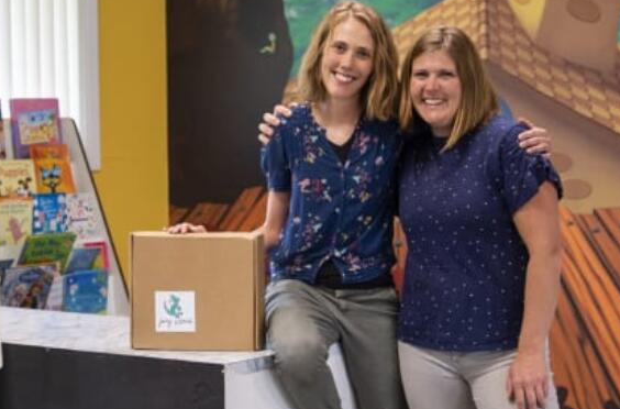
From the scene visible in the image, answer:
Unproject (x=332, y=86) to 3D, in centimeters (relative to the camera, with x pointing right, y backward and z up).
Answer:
(4, -308, 23)

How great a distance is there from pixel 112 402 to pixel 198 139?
2.65m

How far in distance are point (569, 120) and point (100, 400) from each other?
7.18 ft

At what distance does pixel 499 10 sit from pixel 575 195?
2.08ft

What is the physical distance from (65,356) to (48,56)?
2.36 metres

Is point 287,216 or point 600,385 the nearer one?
point 287,216

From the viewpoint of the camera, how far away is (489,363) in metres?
2.98

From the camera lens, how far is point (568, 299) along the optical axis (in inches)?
191

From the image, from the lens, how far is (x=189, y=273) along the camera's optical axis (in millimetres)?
3083

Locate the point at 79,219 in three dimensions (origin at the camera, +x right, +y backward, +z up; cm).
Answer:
(-75, -511, -5)

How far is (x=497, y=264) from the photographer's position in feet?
9.77

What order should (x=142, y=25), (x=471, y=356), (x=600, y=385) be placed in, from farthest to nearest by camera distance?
(x=142, y=25)
(x=600, y=385)
(x=471, y=356)

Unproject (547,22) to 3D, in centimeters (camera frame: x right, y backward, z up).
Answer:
(73, -486, 56)

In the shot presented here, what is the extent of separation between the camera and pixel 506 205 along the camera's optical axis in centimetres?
296

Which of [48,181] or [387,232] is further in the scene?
[48,181]

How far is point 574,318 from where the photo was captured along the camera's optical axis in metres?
4.84

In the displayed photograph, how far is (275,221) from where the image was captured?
3215 mm

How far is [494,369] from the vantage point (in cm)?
297

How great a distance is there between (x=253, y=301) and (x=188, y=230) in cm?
20

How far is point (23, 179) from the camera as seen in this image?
496cm

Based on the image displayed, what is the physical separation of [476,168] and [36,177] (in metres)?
2.36

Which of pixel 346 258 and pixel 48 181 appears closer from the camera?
pixel 346 258

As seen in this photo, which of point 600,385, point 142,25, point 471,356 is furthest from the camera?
point 142,25
